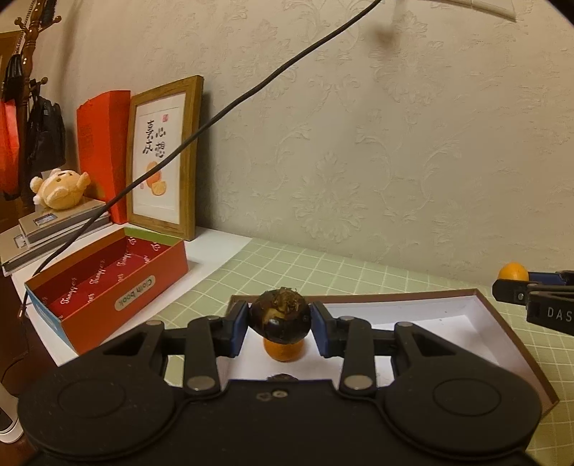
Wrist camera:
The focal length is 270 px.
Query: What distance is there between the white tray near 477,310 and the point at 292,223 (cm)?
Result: 36.9 cm
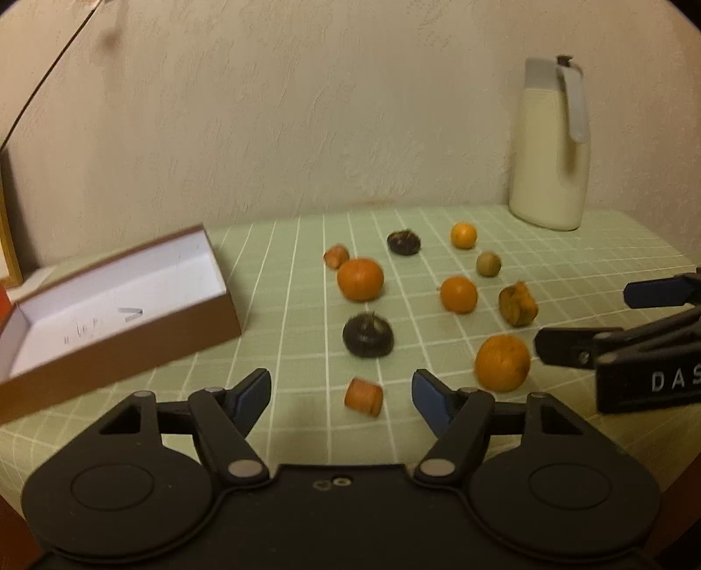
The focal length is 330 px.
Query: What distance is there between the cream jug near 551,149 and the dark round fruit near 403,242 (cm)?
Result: 27.1 cm
